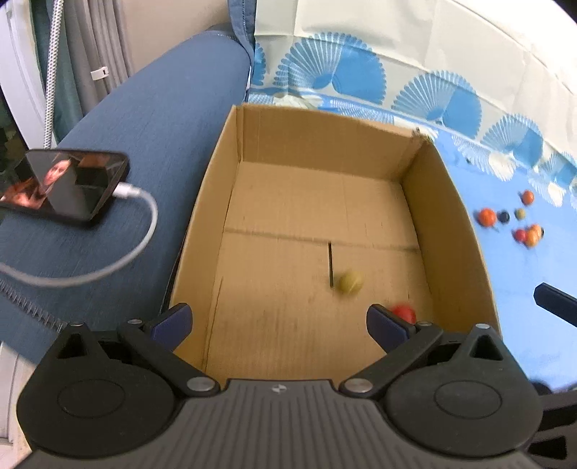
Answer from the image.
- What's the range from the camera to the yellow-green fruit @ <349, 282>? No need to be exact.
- about 30 centimeters
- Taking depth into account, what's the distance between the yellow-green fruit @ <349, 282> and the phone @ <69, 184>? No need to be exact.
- about 30 centimeters
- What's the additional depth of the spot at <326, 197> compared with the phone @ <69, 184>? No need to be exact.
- about 20 centimeters
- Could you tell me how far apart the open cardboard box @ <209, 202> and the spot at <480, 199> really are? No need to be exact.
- about 53 centimeters
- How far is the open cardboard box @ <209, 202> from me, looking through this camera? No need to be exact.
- about 25 centimeters
